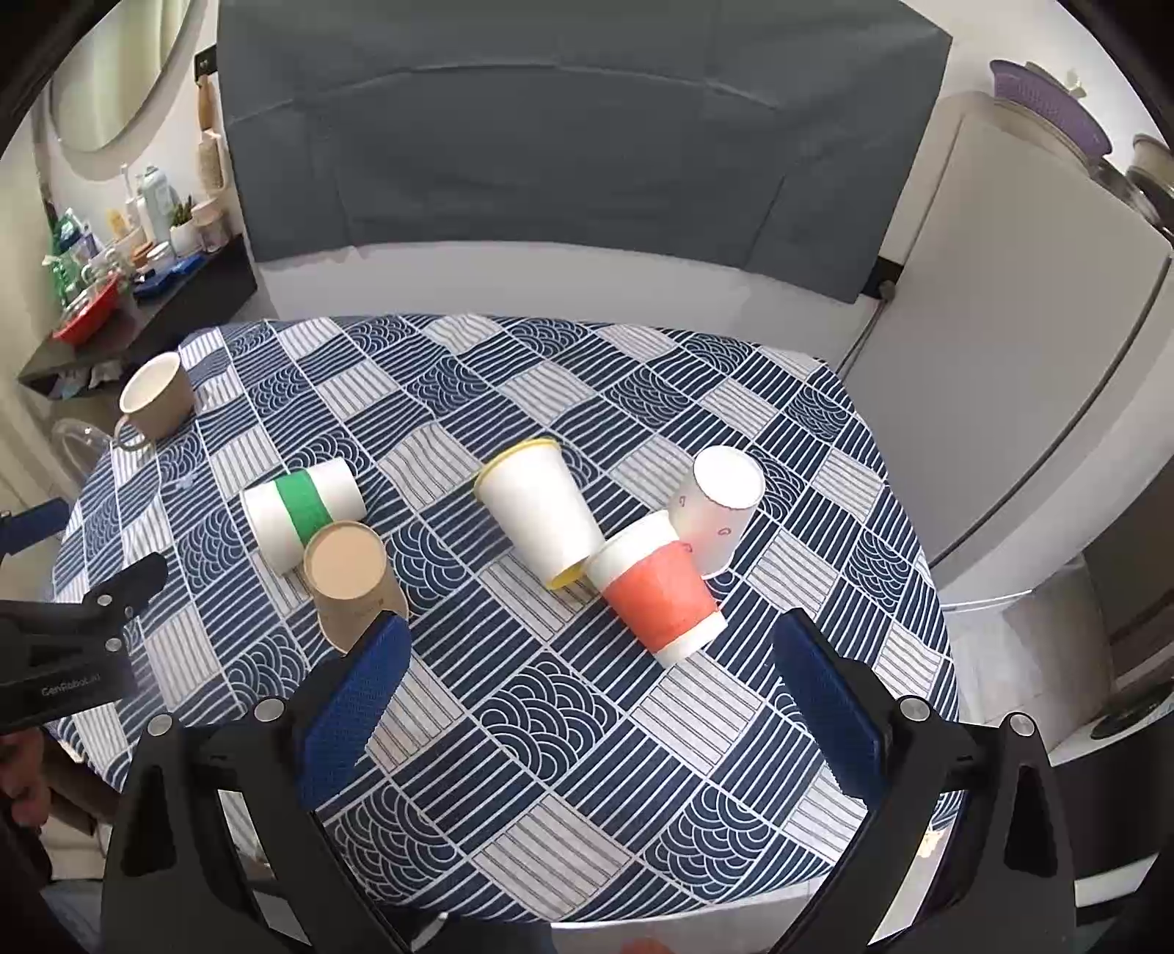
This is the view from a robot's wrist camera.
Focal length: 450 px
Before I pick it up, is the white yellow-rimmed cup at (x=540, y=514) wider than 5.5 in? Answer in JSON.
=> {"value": false}
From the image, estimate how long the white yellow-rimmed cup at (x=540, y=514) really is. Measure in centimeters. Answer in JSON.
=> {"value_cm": 9.3}
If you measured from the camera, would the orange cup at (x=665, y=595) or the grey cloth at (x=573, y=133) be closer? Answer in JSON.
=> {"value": "orange cup"}
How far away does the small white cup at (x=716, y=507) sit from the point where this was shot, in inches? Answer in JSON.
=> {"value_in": 11.2}
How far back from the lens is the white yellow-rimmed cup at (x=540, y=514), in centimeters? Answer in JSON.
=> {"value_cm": 29.9}
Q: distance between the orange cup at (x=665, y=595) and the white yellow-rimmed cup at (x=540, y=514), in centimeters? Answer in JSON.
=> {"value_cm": 9.8}
